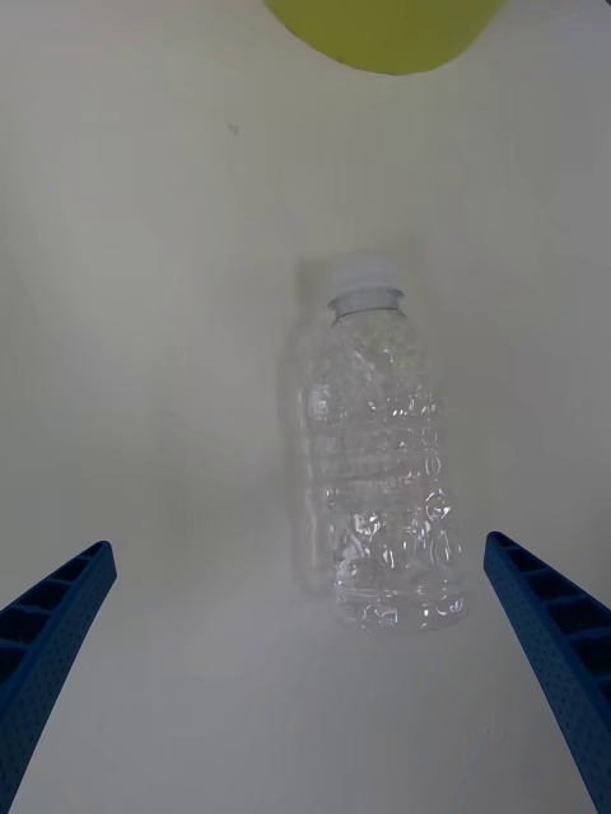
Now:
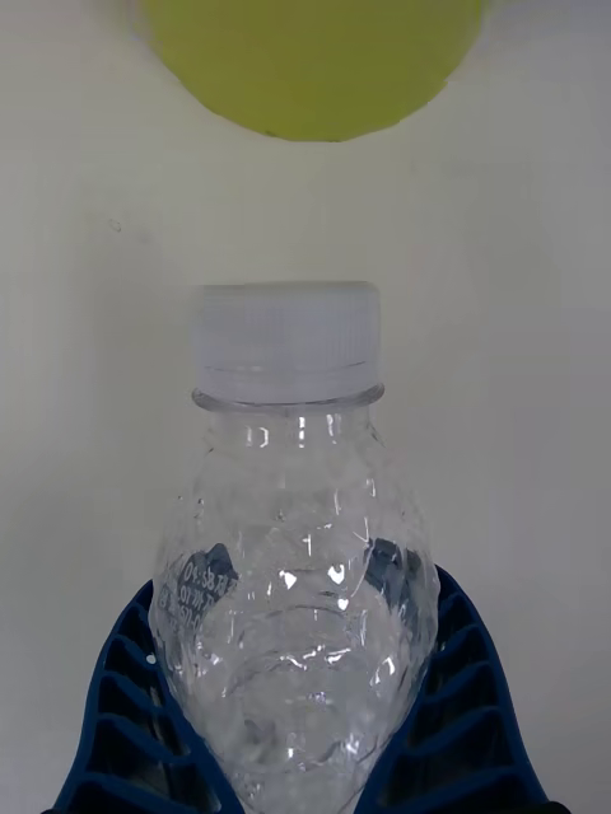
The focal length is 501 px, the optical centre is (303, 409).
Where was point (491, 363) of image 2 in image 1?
[502, 264]
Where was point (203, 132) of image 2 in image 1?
[282, 49]
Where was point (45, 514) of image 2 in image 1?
[155, 352]
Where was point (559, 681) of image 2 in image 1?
[543, 493]
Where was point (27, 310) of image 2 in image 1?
[132, 180]
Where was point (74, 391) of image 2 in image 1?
[177, 252]
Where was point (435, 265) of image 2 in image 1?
[464, 185]
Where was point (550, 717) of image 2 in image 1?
[536, 518]
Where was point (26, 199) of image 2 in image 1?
[127, 81]
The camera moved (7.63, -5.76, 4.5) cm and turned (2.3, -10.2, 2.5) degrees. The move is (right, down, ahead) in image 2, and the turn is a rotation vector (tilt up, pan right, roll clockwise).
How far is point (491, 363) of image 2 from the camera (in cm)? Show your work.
Match in image 1: (502, 264)
Lens distortion: small
Without the rotation = (502, 264) rotated by (-2.3, 10.2, -2.5) degrees = (604, 262)
Shift in x = 604 − 491 = 113 px
Pixels from centre = 604 − 303 = 301 px
Depth = (focal length × move right − pixels from centre × move ahead) ÷ shift = (501 × 7.63 − 301 × 4.5) ÷ 113 = (3822.63 − 1354.5) ÷ 113 = 2468.13 ÷ 113 = 21.8 cm
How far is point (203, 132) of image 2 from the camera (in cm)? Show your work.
Match in image 1: (282, 49)
Lens distortion: small
Without the rotation = (282, 49) rotated by (-2.3, 10.2, -2.5) degrees = (356, 76)
Shift in x = 356 − 203 = 153 px
Pixels from centre = 356 − 303 = 53 px
Depth = (focal length × move right − pixels from centre × move ahead) ÷ shift = (501 × 7.63 − 53 × 4.5) ÷ 153 = (3822.63 − 238.5) ÷ 153 = 3584.13 ÷ 153 = 23.4 cm
